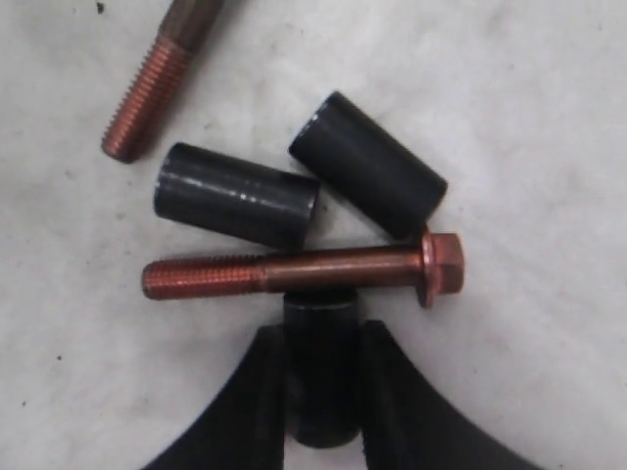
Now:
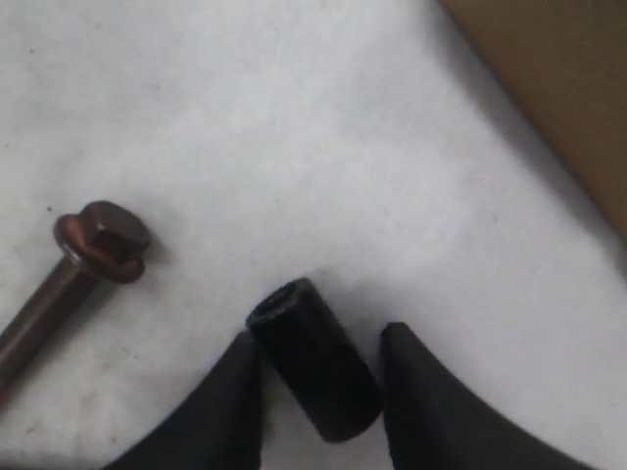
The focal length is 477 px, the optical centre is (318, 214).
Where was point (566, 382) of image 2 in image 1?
out of view
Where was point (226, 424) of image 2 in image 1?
on the gripper
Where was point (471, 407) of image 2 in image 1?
on the gripper
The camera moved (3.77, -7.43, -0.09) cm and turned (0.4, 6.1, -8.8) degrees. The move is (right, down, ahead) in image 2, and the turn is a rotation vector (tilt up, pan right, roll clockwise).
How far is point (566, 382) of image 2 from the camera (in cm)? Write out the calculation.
Same point in image 1: out of view, so can't triangulate
Estimated depth ≈ 11.3 cm
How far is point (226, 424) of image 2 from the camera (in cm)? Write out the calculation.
Same point in image 1: it moves with the camera, so can't triangulate
Estimated depth ≈ 7.7 cm
